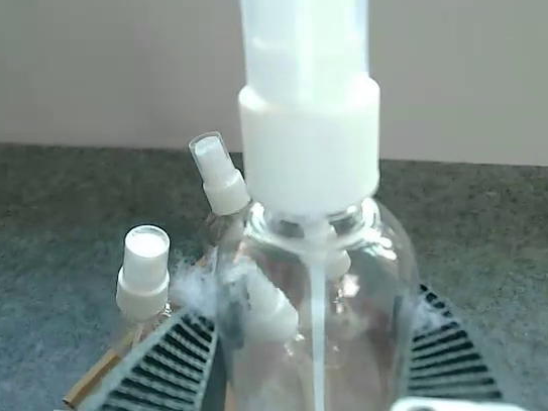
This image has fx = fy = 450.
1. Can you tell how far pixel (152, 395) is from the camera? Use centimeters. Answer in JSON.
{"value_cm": 8.2}
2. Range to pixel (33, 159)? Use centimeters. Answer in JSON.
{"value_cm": 45.1}
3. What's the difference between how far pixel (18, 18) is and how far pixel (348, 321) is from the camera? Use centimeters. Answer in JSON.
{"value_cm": 29.7}
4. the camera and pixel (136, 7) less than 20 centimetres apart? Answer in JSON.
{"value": false}
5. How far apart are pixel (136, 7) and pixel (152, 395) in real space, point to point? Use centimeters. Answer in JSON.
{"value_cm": 34.5}
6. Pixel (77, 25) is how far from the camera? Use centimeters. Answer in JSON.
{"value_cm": 37.6}
